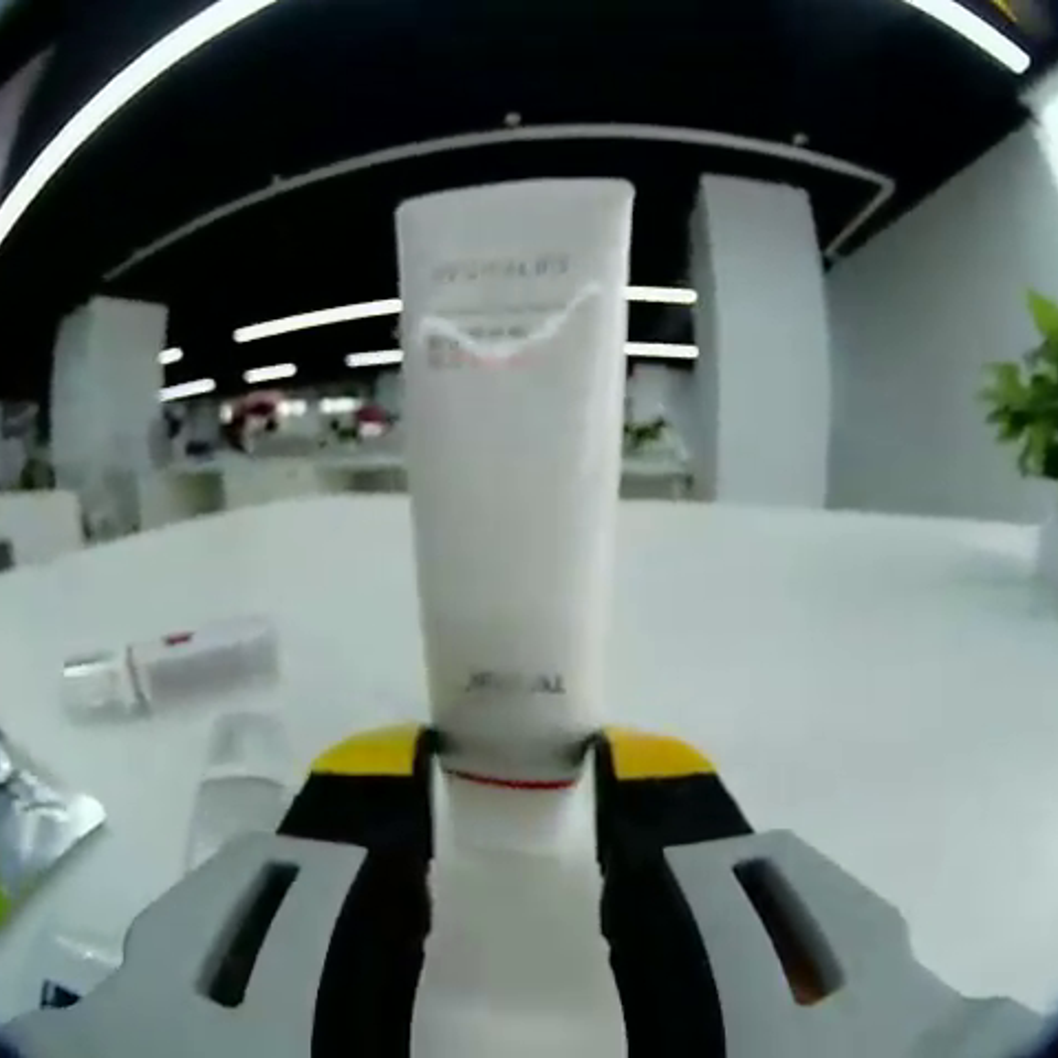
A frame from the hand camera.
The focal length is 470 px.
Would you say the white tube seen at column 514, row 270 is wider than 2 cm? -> yes
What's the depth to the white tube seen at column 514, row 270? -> about 9 cm
